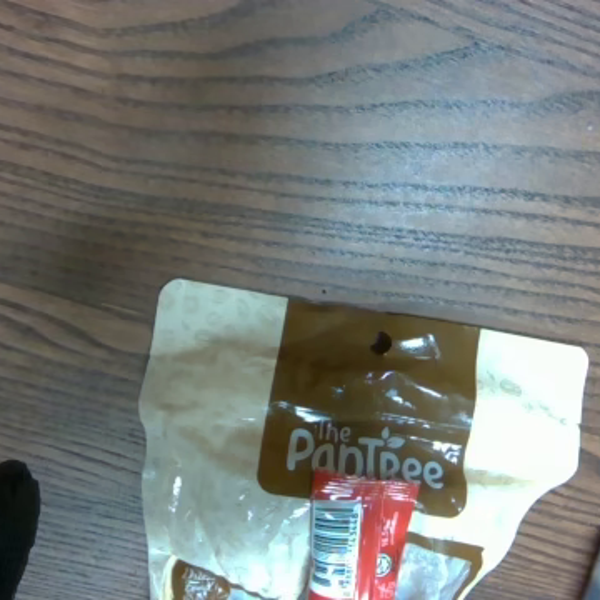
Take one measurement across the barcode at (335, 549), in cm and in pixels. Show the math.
Real span ≈ 1.4 cm
Edge pixels: (313, 549), (358, 550)
Apparent span = √((358 - 313)² + (550 - 549)²) = 45 px
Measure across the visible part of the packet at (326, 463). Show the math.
Real span ≈ 13.8 cm
Edge pixels: (147, 435), (537, 496)
Apparent span = √((537 - 147)² + (496 - 435)²) = 395 px
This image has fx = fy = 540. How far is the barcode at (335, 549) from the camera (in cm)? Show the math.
Depth = focal length × real span / apparent span = 540 × 1.4 / 45 = 16.8 cm
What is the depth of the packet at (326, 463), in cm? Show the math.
Depth = focal length × real span / apparent span = 540 × 13.8 / 395 = 18.9 cm
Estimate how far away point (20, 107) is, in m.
0.172
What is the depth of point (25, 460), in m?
0.197
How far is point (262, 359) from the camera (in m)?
0.183
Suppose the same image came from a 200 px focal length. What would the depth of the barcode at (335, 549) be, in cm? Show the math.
Depth = focal length × real span / apparent span = 200 × 1.4 / 45 = 6.2 cm
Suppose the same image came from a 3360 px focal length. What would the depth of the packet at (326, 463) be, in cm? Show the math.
Depth = focal length × real span / apparent span = 3360 × 13.8 / 395 = 117.4 cm
